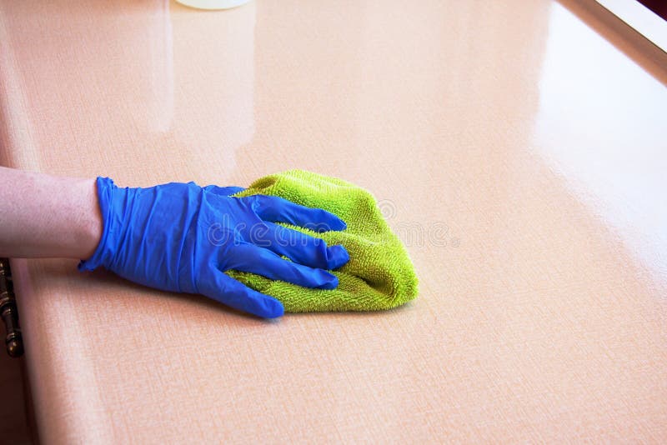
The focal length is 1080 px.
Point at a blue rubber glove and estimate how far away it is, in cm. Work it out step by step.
Location: (213, 242)
Endpoints: (103, 230), (348, 257)
Apparent span = sqrt((348 - 103)**2 + (257 - 230)**2) = 246 px
Real span ~ 20.7 cm
Distance from the camera = focal length * real span / apparent span = 1080 * 20.7 / 246 = 90.9 cm
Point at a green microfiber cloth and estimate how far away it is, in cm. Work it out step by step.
Location: (360, 238)
Endpoints: (270, 175), (397, 305)
Apparent span = sqrt((397 - 270)**2 + (305 - 175)**2) = 182 px
Real span ~ 15.4 cm
Distance from the camera = focal length * real span / apparent span = 1080 * 15.4 / 182 = 91.4 cm
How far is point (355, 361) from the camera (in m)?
0.87
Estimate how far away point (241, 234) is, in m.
0.93
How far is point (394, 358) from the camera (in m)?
0.87
